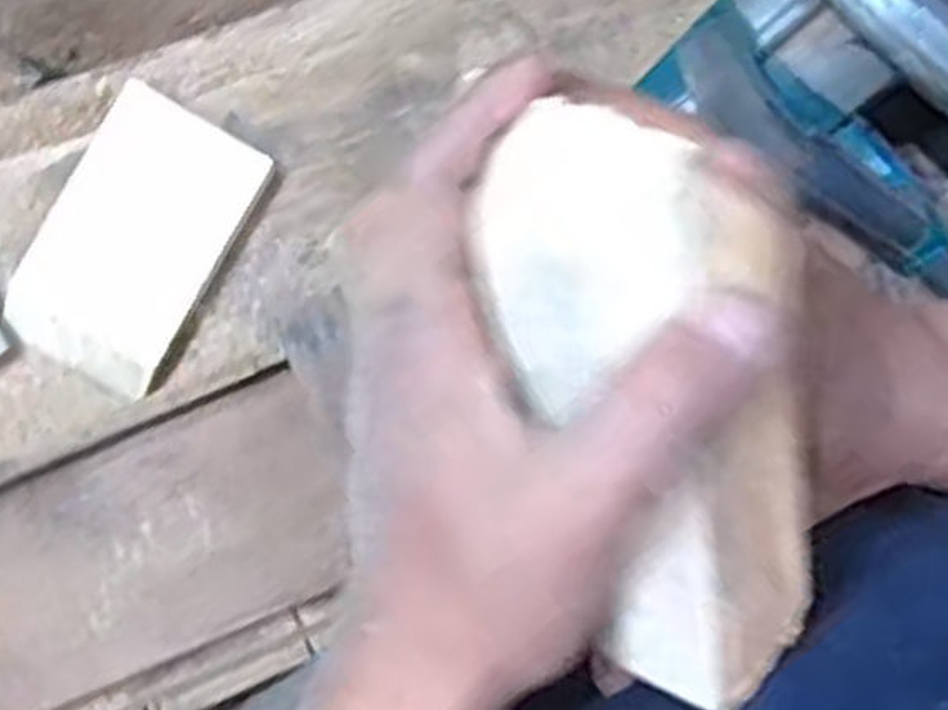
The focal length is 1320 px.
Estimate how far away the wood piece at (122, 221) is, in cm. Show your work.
Endpoints: (207, 119), (62, 368)
Physical size ≈ 18.0 cm
Size in the image = √((207 − 62)² + (368 − 119)²) = 288 px
Distance from the camera = focal length × physical size ÷ size in the image = 1320 × 18.0 ÷ 288 = 82.5 cm
